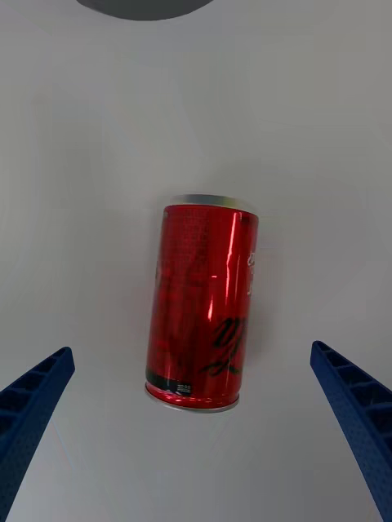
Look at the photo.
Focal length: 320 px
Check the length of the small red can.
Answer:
4.0 inches.
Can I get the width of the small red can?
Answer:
1.9 inches.
